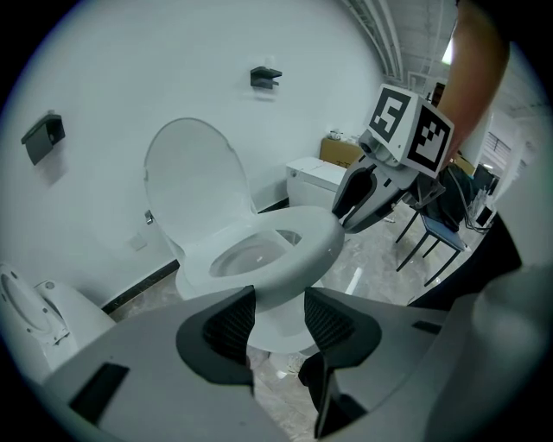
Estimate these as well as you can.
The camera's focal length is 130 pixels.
closer to viewer the lid at (x=191, y=180) vs point (x=226, y=186) - the lid at (x=191, y=180)
deeper of point (x=169, y=292) and point (x=389, y=195) - point (x=169, y=292)
point (x=378, y=134) camera range - 104 millimetres
point-to-point distance the lid at (x=191, y=180)–point (x=226, y=186) - 127 millimetres
point (x=276, y=136) camera range - 870 millimetres
farther one between point (x=205, y=157) and point (x=323, y=120) - point (x=323, y=120)
distance point (x=169, y=292) to point (x=378, y=134) - 1122 millimetres
